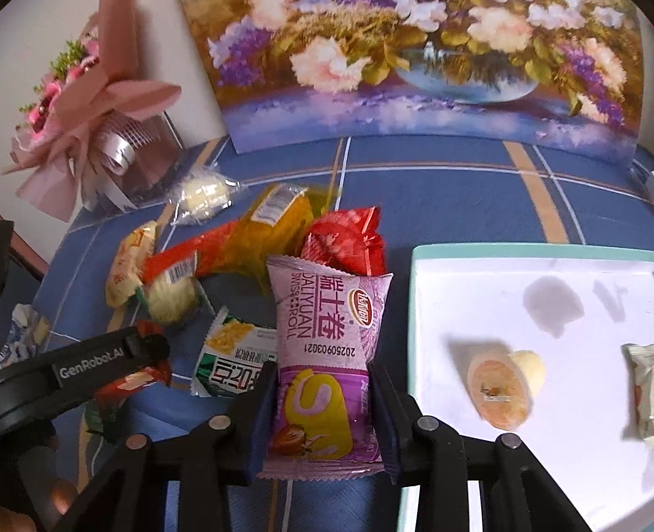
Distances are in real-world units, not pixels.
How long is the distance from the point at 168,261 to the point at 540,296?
0.34 meters

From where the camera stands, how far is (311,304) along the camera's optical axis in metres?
0.12

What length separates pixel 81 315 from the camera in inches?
10.87

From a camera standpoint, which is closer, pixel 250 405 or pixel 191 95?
pixel 250 405

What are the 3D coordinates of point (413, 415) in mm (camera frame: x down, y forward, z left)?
(46, 77, -27)

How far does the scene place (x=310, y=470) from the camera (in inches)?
3.34

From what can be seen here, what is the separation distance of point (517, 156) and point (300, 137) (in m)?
0.27

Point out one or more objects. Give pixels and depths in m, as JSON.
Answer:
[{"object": "purple Swiss-roll packet", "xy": [326, 357], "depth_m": 0.103}]

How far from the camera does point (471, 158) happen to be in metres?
0.27

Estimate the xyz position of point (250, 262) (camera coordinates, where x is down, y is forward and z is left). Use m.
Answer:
(-0.003, 0.204, 0.056)

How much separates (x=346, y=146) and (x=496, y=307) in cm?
24.4

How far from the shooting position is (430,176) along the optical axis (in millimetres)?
260

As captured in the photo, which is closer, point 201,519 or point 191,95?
point 201,519

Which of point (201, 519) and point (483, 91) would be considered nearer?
point (201, 519)

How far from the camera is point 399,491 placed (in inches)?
4.84

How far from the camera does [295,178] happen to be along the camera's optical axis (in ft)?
0.99

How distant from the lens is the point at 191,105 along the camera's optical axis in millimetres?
382

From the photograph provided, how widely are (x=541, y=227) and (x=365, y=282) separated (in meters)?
0.19
